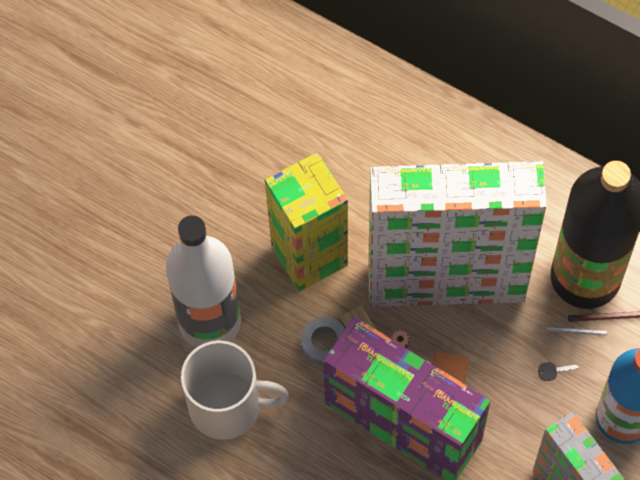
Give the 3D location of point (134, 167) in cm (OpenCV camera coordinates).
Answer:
(-23.3, -9.1, 256.9)

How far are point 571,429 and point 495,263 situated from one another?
8.97 inches

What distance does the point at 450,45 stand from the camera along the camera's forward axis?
270.7 centimetres

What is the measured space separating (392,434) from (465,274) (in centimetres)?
20.6

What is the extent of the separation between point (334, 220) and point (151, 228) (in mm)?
291

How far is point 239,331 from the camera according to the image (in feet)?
8.16

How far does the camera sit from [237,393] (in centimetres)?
245.3

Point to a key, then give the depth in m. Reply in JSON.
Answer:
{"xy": [552, 370], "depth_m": 2.458}

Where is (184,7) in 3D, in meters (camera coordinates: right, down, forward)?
(-0.176, -0.302, 2.652)

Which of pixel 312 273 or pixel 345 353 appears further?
pixel 312 273

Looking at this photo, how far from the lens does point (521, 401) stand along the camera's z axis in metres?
2.45

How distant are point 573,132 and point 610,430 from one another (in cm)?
48.9

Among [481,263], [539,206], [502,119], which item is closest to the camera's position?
[539,206]

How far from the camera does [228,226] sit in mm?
2538

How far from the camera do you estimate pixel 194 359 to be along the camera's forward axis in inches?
93.46

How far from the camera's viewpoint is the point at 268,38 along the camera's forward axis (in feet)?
8.64

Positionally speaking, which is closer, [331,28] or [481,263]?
[481,263]

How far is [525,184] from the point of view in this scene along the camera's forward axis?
222.4 cm
